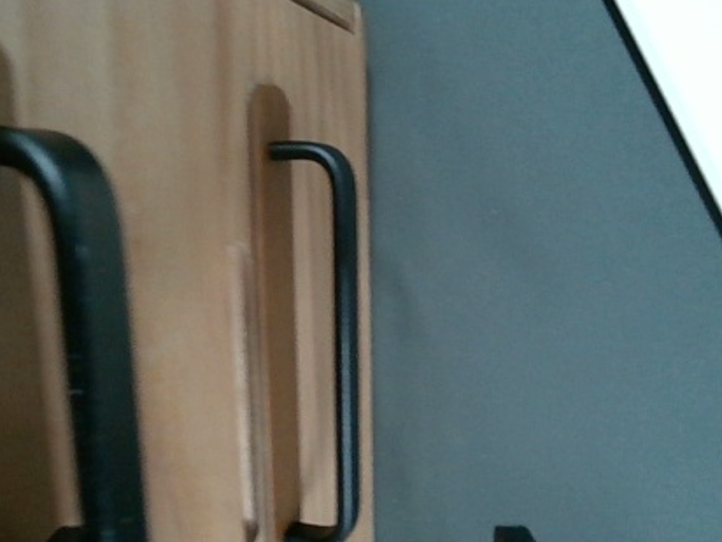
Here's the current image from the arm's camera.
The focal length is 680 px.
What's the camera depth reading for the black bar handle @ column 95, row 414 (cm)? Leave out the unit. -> 11.5
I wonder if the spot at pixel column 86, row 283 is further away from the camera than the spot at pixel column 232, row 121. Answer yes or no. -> No.
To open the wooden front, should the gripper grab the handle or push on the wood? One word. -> Handle
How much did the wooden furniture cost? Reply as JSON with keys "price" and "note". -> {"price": null, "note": "can't tell the price from a photo"}
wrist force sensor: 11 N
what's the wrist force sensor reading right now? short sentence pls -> The wrist force sensor reads 11 N.
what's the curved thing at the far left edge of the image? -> It's a black bar handle, like the other one on the wooden front.
